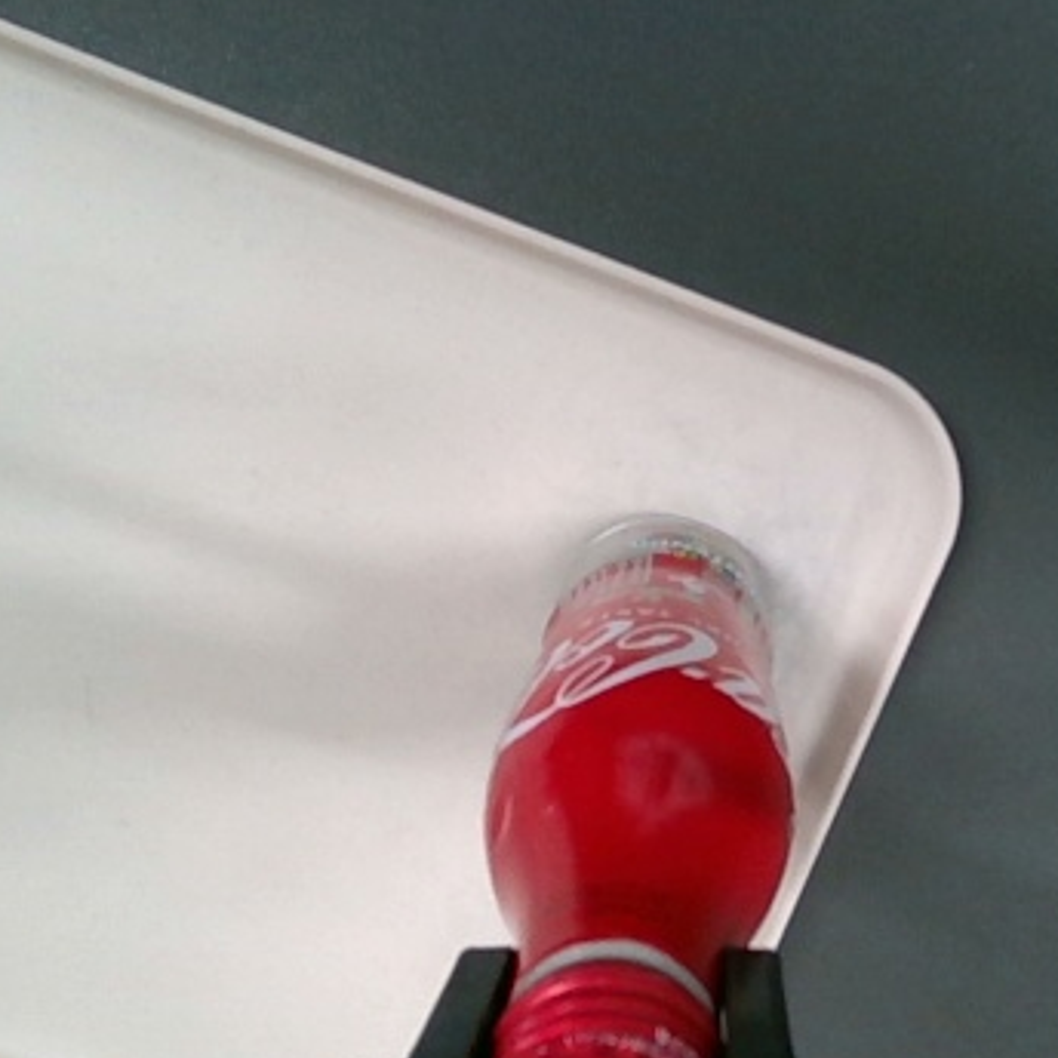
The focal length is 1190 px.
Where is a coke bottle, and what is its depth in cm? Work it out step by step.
Position in the image: (635, 779)
Endpoints: (495, 894), (775, 897)
Size in the image = √((775 - 495)² + (897 - 894)²) = 280 px
Real size ≈ 4.1 cm
Distance from the camera = focal length × real size / size in the image = 1190 × 4.1 / 280 = 17.4 cm
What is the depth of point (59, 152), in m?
0.280
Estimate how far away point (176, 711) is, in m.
0.307
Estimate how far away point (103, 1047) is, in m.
0.326
